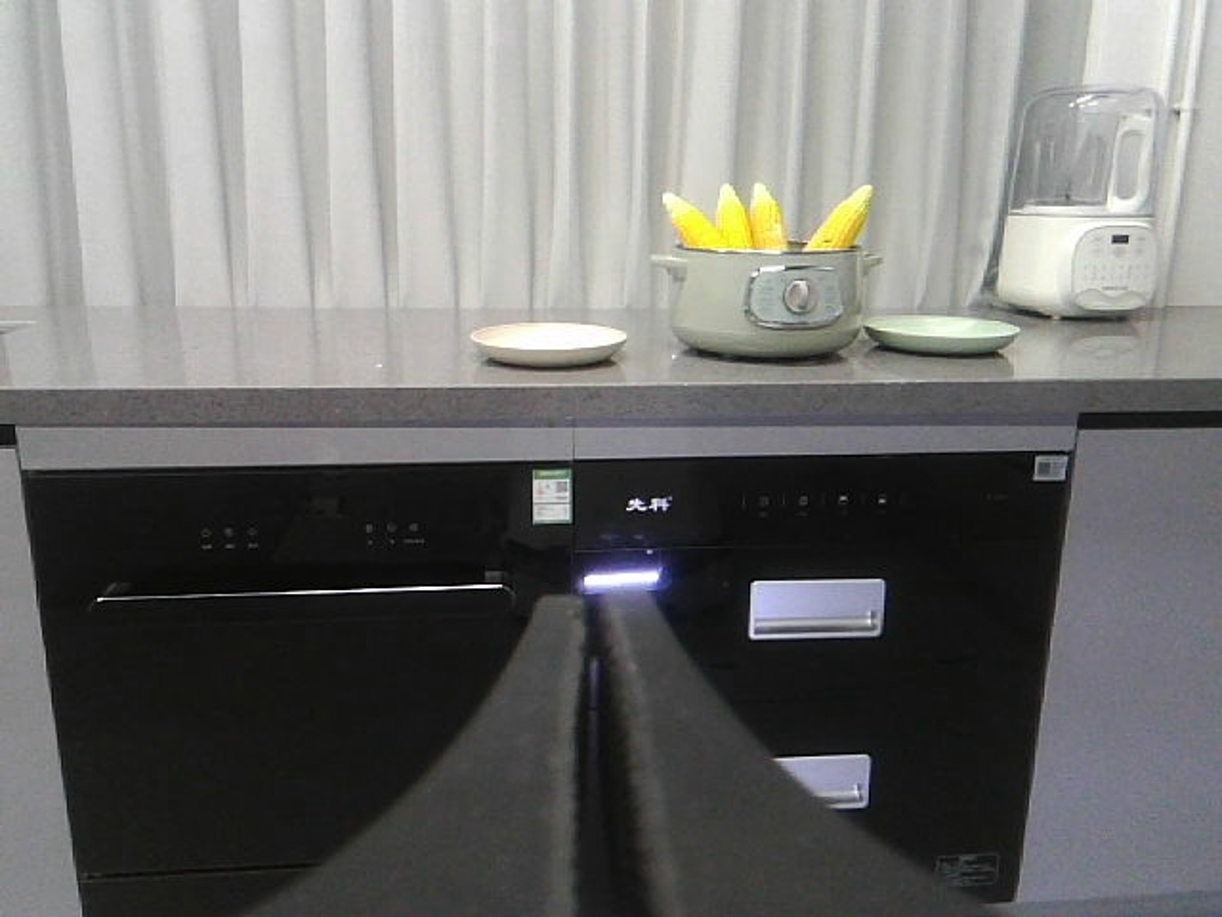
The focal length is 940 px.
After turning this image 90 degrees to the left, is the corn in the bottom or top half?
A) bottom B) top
B) top
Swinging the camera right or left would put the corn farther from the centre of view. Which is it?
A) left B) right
A) left
